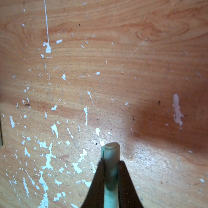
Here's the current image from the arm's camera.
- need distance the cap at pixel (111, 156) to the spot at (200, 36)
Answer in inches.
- 4.7 in.
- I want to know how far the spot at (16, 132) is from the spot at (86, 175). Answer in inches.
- 5.7 in.
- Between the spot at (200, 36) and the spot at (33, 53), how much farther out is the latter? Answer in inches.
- 3.2 in.
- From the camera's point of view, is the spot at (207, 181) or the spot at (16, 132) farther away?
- The spot at (16, 132).
